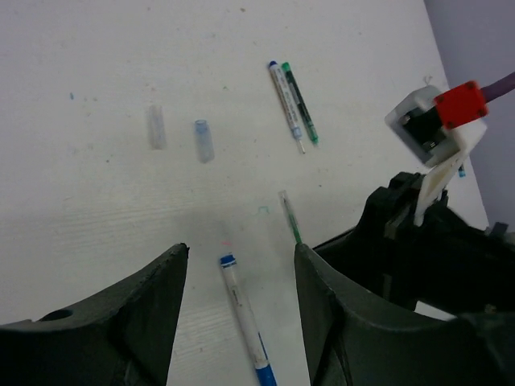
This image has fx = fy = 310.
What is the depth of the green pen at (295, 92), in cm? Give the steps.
Actual span ≈ 11.7 cm
Edges: (284, 62), (316, 144)
Span in the image = √((316 − 284)² + (144 − 62)²) = 88 px
Depth = focal length × actual span / span in the image = 310 × 11.7 / 88 = 41.2 cm
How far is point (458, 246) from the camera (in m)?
0.17
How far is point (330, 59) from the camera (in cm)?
47.9
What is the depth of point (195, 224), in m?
0.31
